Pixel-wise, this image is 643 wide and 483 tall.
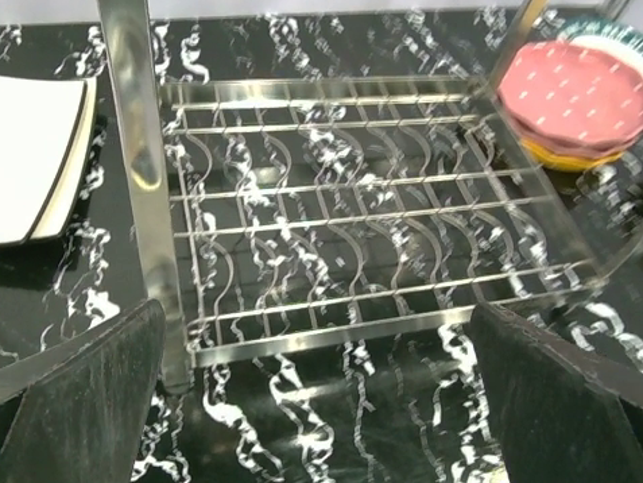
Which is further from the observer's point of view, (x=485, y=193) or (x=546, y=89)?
(x=546, y=89)

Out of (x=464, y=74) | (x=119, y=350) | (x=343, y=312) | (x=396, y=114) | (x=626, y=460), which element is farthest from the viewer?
(x=464, y=74)

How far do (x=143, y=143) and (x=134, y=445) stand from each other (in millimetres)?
172

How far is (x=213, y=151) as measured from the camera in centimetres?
57.5

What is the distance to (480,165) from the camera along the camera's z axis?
2.071ft

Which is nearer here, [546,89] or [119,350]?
[119,350]

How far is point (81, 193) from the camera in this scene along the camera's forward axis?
1.690 feet

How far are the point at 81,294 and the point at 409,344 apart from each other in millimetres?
292

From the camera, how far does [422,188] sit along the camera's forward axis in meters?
0.594

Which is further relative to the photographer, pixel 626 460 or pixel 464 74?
pixel 464 74

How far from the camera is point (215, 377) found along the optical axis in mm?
432

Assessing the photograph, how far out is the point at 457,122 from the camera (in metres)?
0.667

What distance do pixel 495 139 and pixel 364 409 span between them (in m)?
0.394

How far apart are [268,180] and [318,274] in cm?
12.6

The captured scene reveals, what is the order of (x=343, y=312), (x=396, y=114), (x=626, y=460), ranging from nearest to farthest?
(x=626, y=460) < (x=343, y=312) < (x=396, y=114)

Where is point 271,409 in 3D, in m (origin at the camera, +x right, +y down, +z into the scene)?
(-0.040, 0.136, 0.424)

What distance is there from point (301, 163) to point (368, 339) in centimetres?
21.7

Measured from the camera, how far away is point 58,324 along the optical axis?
436 millimetres

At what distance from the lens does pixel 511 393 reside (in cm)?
12.0

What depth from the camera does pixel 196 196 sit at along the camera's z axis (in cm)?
53.0

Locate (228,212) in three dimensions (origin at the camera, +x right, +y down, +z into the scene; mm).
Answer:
(-93, -29, 531)

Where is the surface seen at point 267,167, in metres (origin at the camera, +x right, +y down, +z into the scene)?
(-0.058, -0.080, 0.573)

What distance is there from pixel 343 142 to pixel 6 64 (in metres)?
0.395
